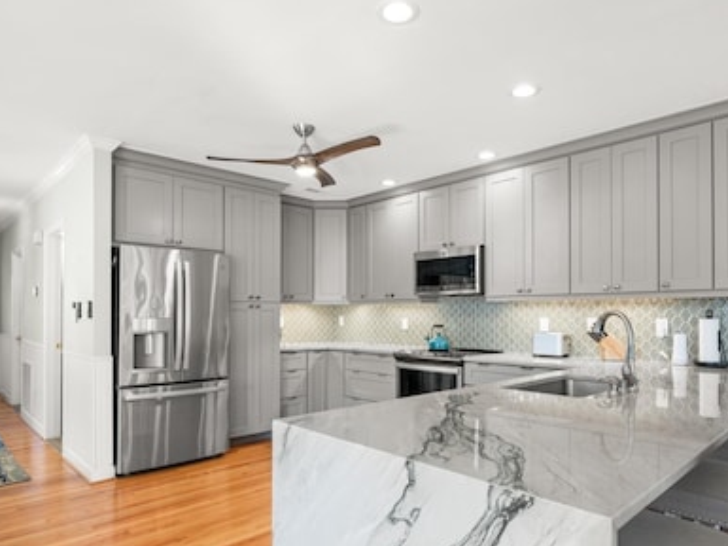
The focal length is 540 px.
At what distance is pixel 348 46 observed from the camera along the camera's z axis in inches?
102

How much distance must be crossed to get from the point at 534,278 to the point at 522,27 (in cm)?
216

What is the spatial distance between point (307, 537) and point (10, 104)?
323 cm

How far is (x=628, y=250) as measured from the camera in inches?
143

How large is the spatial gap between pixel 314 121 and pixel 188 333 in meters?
1.96

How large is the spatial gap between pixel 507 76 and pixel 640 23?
0.69 m

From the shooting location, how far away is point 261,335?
16.5ft

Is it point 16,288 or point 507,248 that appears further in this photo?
point 16,288

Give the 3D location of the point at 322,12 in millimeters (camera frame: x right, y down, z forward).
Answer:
(-170, -1075, 2318)

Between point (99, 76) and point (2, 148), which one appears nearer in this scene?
point (99, 76)

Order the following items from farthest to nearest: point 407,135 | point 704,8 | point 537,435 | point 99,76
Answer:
1. point 407,135
2. point 99,76
3. point 704,8
4. point 537,435

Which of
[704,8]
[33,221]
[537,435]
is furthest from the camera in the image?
[33,221]

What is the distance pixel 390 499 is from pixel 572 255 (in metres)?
3.13

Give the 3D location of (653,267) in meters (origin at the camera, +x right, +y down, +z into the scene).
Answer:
(1.90, -0.03, 3.51)

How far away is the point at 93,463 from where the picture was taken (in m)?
3.91

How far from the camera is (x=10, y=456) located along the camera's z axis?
457 cm

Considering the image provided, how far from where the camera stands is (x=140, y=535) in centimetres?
295

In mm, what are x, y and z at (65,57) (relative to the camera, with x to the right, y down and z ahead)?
(-1458, -1044, 2748)

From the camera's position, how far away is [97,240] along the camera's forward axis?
3943mm

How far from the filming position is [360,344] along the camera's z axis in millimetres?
5888

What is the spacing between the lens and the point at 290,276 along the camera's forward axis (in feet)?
18.8

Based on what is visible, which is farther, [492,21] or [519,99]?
[519,99]

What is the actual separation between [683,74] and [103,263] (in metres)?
3.85
